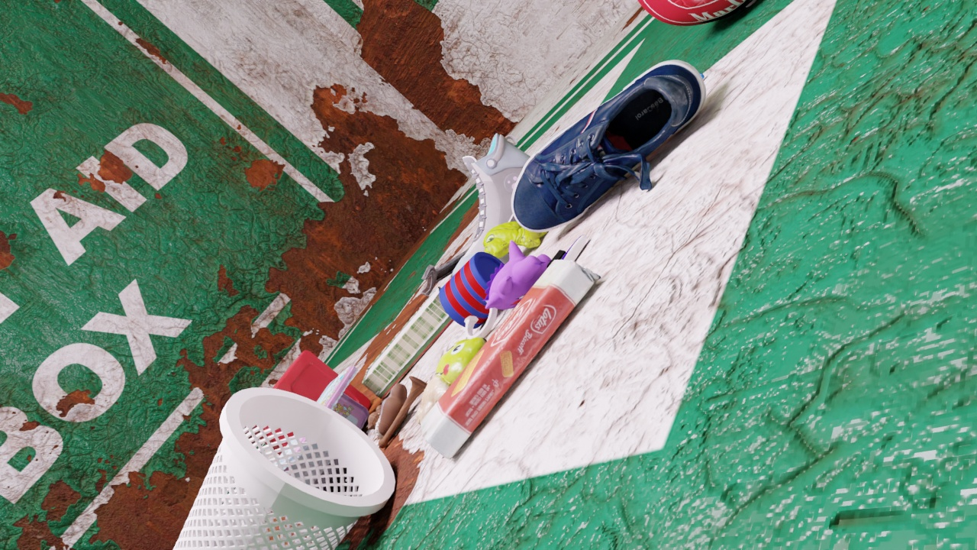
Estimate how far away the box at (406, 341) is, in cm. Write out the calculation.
Edges: (442, 306), (370, 390)
True size ≈ 18.9 cm
Apparent size = √((442 − 370)² + (390 − 306)²) = 111 px
Focal length ≈ 700 px
Distance from the camera = focal length × true size ÷ apparent size = 700 × 18.9 ÷ 111 = 119.2 cm
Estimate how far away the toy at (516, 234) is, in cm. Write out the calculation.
Edges: (492, 255), (544, 232)
True size ≈ 8.5 cm
Apparent size = √((544 − 492)² + (255 − 232)²) = 57 px
Distance from the camera = focal length × true size ÷ apparent size = 700 × 8.5 ÷ 57 = 104.4 cm
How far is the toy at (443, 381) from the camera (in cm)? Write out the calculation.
Edges: (483, 337), (416, 418)
True size ≈ 11.7 cm
Apparent size = √((483 − 416)² + (418 − 337)²) = 105 px
Distance from the camera = focal length × true size ÷ apparent size = 700 × 11.7 ÷ 105 = 78.0 cm
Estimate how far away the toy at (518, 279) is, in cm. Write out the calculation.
Edges: (517, 245), (486, 309)
True size ≈ 8.6 cm
Apparent size = √((517 − 486)² + (309 − 245)²) = 71 px
Distance from the camera = focal length × true size ÷ apparent size = 700 × 8.6 ÷ 71 = 84.8 cm
